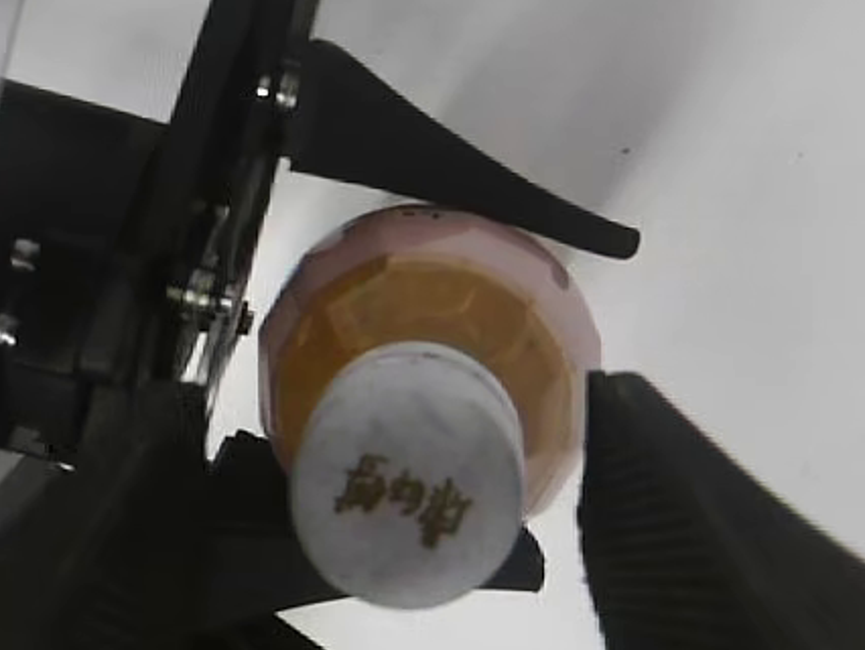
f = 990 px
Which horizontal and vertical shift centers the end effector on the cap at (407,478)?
1 mm to the right and 3 mm down

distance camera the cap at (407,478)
122 mm

